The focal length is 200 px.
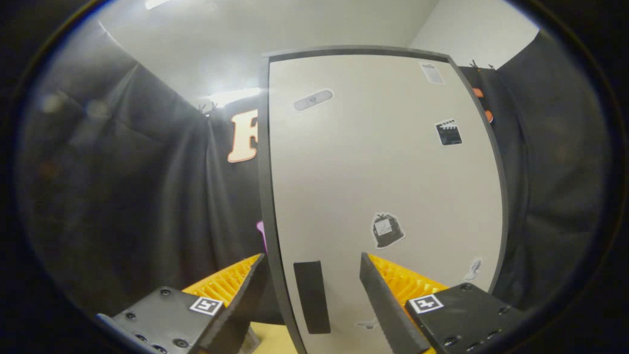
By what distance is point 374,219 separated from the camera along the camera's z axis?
0.20 meters

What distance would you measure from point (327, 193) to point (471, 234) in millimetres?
205

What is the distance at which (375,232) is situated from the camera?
200 mm

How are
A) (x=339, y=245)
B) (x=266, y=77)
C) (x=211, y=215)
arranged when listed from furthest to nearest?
(x=211, y=215) → (x=266, y=77) → (x=339, y=245)

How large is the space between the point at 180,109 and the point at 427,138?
1021mm

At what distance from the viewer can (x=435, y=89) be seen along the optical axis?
234mm

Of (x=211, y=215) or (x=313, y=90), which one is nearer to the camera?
(x=313, y=90)

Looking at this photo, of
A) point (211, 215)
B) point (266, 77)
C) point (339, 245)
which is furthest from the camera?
point (211, 215)

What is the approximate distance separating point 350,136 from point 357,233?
12.7cm

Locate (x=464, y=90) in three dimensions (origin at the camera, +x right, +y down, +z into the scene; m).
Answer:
(0.258, -0.173, 0.233)

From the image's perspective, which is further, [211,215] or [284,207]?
[211,215]

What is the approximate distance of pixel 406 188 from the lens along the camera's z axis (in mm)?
208

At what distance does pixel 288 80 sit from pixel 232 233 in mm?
701

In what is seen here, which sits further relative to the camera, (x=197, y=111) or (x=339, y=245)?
(x=197, y=111)

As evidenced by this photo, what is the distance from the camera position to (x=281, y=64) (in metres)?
0.26

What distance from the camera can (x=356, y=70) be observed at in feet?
0.81

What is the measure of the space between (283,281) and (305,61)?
13.59 inches

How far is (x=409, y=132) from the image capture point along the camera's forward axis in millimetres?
221

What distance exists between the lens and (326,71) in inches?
9.80

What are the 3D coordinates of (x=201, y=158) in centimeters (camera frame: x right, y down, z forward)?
(-54.8, -10.5, 84.7)

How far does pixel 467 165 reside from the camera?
0.681ft

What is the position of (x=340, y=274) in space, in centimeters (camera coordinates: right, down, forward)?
(2.8, 12.3, 19.2)

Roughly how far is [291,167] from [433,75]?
0.29m
